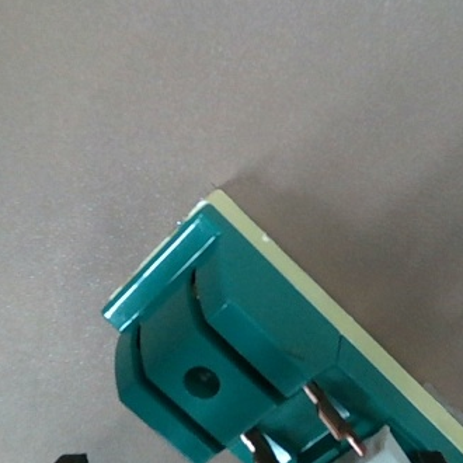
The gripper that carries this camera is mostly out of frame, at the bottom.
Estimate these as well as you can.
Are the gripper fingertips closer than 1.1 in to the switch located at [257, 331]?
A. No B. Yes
A
